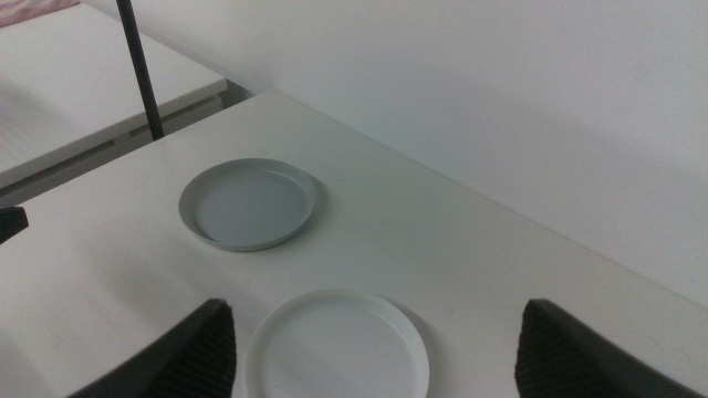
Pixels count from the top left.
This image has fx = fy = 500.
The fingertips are 36.5 cm off the table.
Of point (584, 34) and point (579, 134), point (579, 134) is lower.
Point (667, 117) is 19.8 cm above the table.
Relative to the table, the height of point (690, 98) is 22.6 cm.
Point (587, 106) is 18.0 cm above the table.
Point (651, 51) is 25.9 cm above the table.
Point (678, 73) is 24.6 cm above the table.
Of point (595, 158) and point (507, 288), point (595, 158) is higher.
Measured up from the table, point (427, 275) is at 0.0 cm.
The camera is 46.8 cm above the table.
